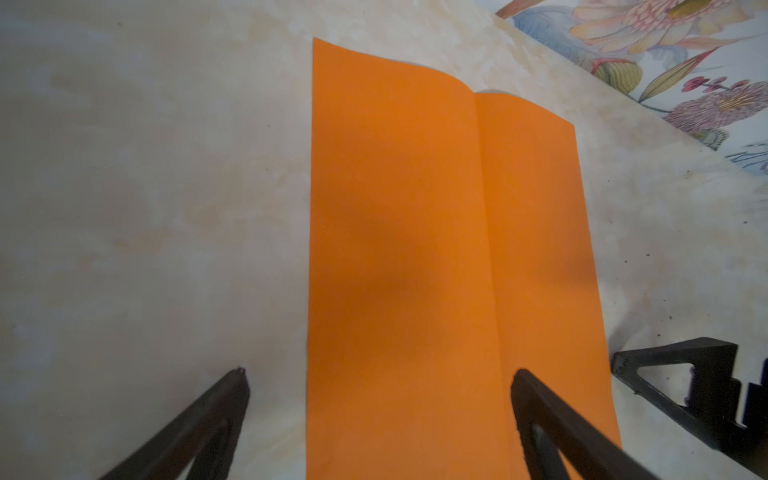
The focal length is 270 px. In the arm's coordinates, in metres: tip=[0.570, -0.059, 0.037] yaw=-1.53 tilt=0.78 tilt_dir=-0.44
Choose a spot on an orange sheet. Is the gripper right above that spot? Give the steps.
Orange sheet: at (433, 169)
Spot straight below the gripper: (359, 370)
Error right in the picture ≈ 0.041 m
Error up in the picture ≈ 0.093 m
Picture right, in the arm's axes = (cos(yaw), sin(yaw)) = (cos(-1.53), sin(-1.53)) = (0.041, -0.999)
Picture up, in the arm's axes = (-sin(yaw), cos(yaw)) = (0.999, 0.041)
Move = error right × picture right + error up × picture up = 0.041 × (0.041, -0.999) + 0.093 × (0.999, 0.041) = (0.095, -0.037) m
Goal = tip + move = (0.570, -0.059) + (0.095, -0.037) = (0.665, -0.096) m
Distance to move = √(0.095² + (-0.037)²) = 0.102 m
Lined up (within 0.02 m)? 0.102 ≥ 0.02, so no
